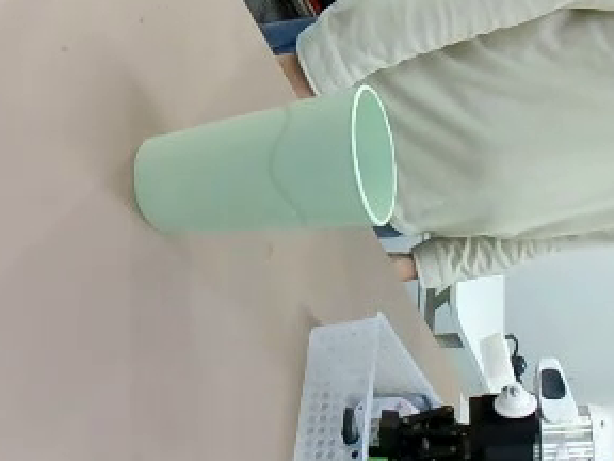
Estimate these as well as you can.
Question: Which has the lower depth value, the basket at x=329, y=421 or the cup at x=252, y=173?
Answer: cup

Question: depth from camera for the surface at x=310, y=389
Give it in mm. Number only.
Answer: 726

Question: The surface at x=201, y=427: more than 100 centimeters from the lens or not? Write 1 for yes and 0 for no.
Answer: 0

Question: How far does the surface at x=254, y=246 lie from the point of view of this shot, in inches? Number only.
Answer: 26.1

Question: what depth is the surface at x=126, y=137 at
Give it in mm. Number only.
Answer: 503

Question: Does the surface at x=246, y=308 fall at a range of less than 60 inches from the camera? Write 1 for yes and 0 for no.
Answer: 1

